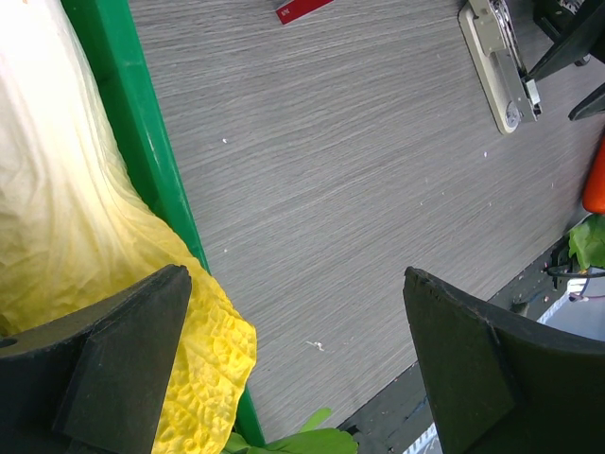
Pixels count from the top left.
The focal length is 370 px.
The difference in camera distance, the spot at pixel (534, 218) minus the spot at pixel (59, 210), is 37 centimeters.
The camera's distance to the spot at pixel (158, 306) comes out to 12 centimeters.
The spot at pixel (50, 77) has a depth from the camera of 13 centimeters.
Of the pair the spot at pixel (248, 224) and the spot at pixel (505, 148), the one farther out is the spot at pixel (505, 148).
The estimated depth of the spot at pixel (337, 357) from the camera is 34 centimeters.
